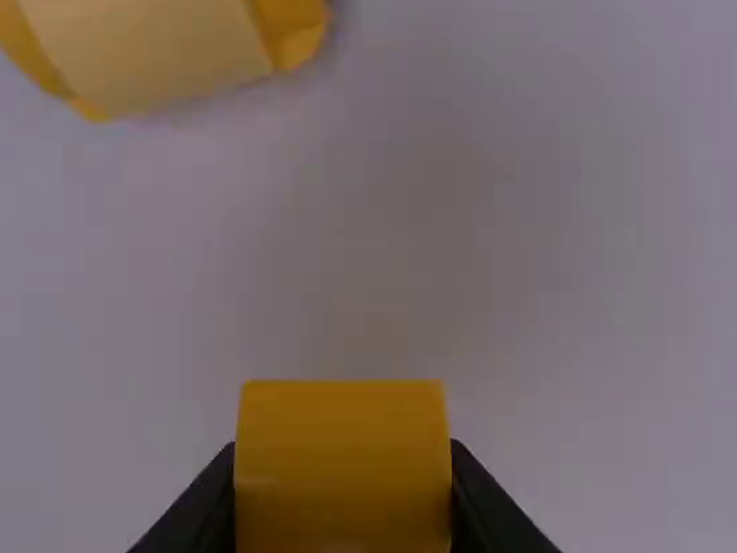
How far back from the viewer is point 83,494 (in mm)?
164

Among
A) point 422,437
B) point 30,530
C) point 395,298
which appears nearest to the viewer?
point 422,437

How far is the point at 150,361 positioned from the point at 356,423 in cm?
8.7

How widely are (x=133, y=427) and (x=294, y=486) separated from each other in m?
0.10

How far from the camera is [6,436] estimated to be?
15.4cm

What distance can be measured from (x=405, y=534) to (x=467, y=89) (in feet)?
0.30

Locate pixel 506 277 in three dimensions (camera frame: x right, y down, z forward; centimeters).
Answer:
(3.5, 0.0, 13.9)

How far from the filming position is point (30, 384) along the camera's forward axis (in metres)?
0.15

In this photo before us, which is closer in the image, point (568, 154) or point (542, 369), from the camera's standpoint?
point (568, 154)

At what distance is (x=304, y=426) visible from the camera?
81mm

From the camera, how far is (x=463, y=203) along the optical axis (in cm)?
13.0

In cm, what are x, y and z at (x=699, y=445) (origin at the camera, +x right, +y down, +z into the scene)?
(9.9, 5.1, 16.2)

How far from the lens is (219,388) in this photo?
14.9cm

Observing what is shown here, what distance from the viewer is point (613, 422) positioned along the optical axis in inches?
6.21

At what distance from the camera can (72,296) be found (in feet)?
0.45

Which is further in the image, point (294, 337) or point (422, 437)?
point (294, 337)

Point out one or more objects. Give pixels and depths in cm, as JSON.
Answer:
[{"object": "yellow block", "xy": [344, 465], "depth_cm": 7.8}]

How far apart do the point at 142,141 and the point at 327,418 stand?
8.2 centimetres
